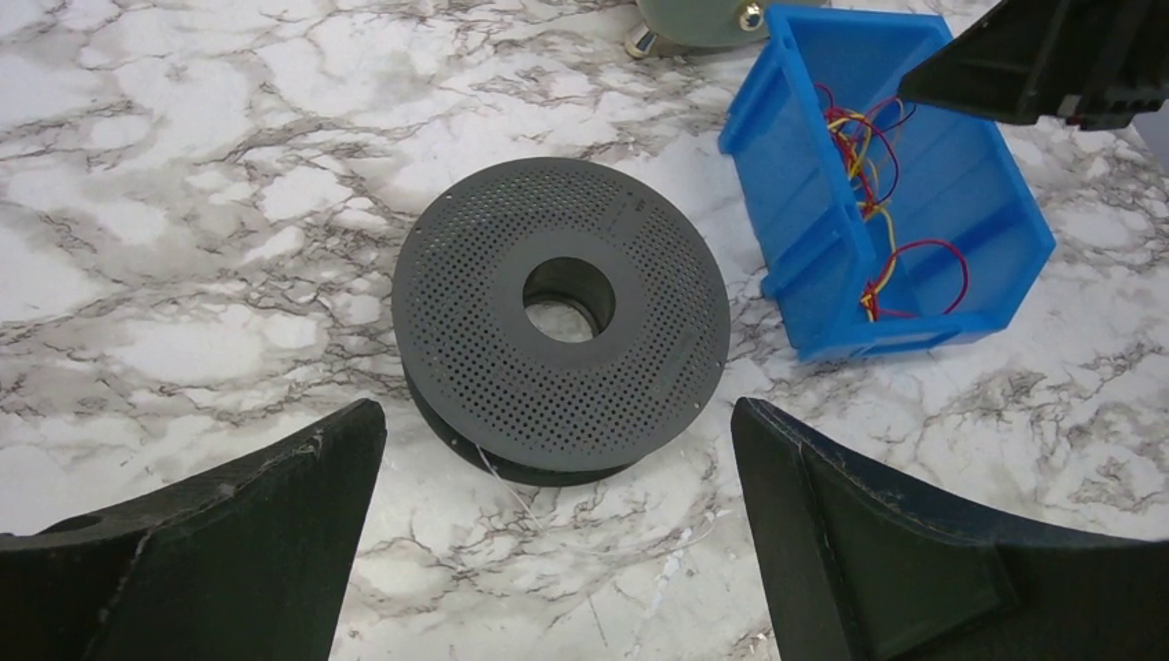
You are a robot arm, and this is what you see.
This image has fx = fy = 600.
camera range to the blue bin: 43.3 cm
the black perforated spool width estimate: 19.7 cm
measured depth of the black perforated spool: 36.2 cm
